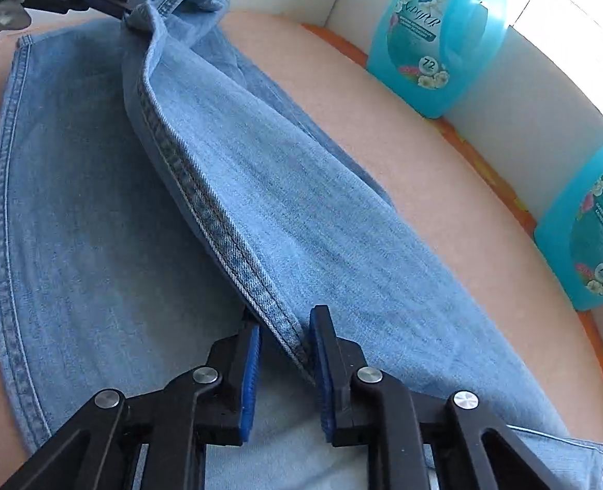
Prompt: Distance from camera to point 477,167 minus distance to point 92,133: what is it?
Response: 19.2 cm.

Prompt: Could you work out the distance between point 477,167 and point 427,283?
Response: 28.0 cm.

Prompt: In this picture, how far from the camera is point 427,283?
Response: 15.6 cm.

Prompt: which one is more distant point 225,258 or point 515,221
Response: Point 515,221.

